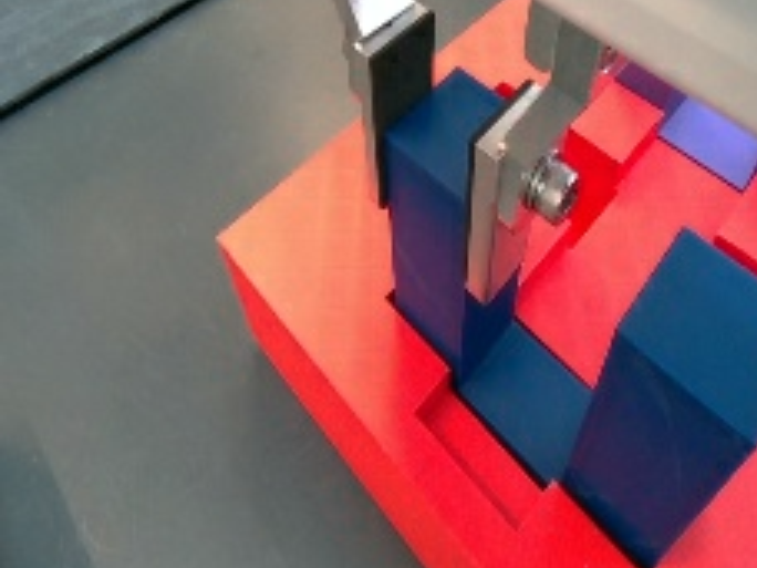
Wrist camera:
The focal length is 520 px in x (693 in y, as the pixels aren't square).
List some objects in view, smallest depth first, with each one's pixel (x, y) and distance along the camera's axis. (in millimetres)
1. red block: [609, 137]; 216 mm
2. purple block: [632, 78]; 228 mm

